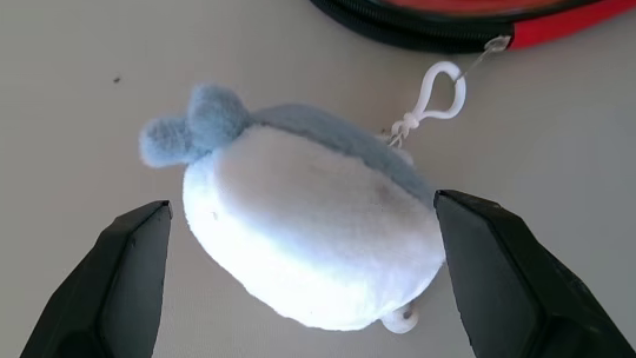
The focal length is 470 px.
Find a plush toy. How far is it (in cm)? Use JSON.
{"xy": [302, 204], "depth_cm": 13.0}
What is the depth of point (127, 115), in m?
0.240
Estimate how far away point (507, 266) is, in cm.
8.5
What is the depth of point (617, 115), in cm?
21.7
